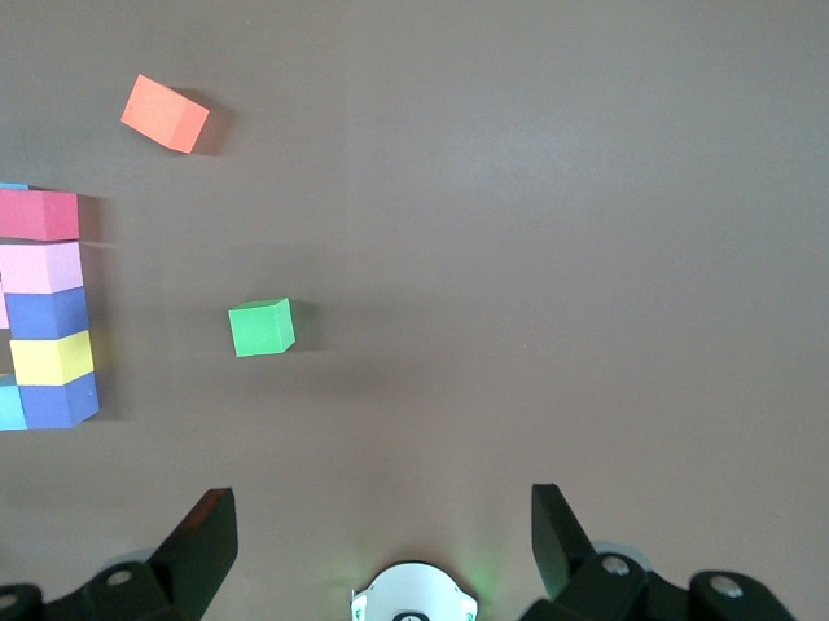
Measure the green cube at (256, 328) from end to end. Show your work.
Actual size ≈ 7.5 cm
Edges: (231, 332), (292, 323)
Apparent size = √((292 - 231)² + (332 - 323)²) = 62 px
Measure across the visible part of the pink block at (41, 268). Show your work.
Actual size ≈ 5.9 cm
Edges: (40, 244), (42, 292)
Apparent size = √((42 - 40)² + (292 - 244)²) = 48 px
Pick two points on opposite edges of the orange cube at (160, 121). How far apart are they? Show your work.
Actual size ≈ 6.0 cm
Edges: (152, 138), (175, 92)
Apparent size = √((175 - 152)² + (138 - 92)²) = 51 px
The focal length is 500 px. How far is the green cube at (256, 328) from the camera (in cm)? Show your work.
Depth = focal length · actual size / apparent size = 500 · 7.5 / 62 = 60.5 cm
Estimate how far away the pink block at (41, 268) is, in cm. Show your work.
Depth = focal length · actual size / apparent size = 500 · 5.9 / 48 = 61.5 cm
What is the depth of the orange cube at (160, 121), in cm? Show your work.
Depth = focal length · actual size / apparent size = 500 · 6.0 / 51 = 58.8 cm
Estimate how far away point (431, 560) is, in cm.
74.6
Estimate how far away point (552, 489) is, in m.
0.155
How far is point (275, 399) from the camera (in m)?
0.702
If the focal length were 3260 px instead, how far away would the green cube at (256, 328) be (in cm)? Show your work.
Depth = focal length · actual size / apparent size = 3260 · 7.5 / 62 = 394.4 cm
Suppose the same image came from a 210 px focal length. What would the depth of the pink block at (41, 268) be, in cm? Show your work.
Depth = focal length · actual size / apparent size = 210 · 5.9 / 48 = 25.8 cm
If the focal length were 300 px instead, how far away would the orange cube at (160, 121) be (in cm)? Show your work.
Depth = focal length · actual size / apparent size = 300 · 6.0 / 51 = 35.3 cm
